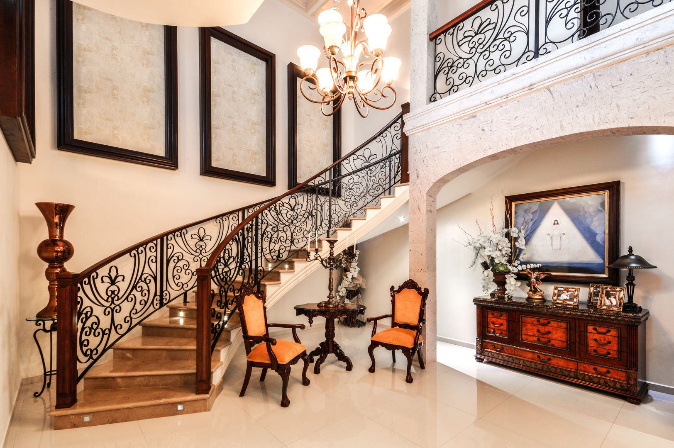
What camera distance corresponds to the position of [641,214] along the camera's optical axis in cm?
406

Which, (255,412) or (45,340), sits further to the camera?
(45,340)

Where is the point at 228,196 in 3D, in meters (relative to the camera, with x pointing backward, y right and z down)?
(-5.73, -1.79, -0.45)

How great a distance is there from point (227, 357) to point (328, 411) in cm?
134

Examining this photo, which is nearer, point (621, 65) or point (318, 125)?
point (621, 65)

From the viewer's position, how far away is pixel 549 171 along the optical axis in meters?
4.84

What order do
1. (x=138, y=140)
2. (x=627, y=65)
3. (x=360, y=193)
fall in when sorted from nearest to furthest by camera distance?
(x=627, y=65) → (x=138, y=140) → (x=360, y=193)

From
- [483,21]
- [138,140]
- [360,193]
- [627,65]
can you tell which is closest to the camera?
[627,65]

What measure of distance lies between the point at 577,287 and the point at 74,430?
5547 mm

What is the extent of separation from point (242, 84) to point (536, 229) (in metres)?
5.18

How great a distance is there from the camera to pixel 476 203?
5.52m

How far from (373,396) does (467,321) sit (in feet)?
8.35

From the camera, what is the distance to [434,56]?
4691mm

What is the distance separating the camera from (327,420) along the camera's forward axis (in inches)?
123

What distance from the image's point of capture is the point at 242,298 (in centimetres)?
372

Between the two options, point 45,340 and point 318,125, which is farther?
point 318,125

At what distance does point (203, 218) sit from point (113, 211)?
1.22 m

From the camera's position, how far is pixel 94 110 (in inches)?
174

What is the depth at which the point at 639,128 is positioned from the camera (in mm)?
2906

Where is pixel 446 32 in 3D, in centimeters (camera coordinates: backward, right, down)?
(-445, 140, -245)

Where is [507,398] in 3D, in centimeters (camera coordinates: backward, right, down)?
(-362, 177, 181)

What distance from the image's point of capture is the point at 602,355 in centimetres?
372

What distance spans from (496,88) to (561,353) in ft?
10.1
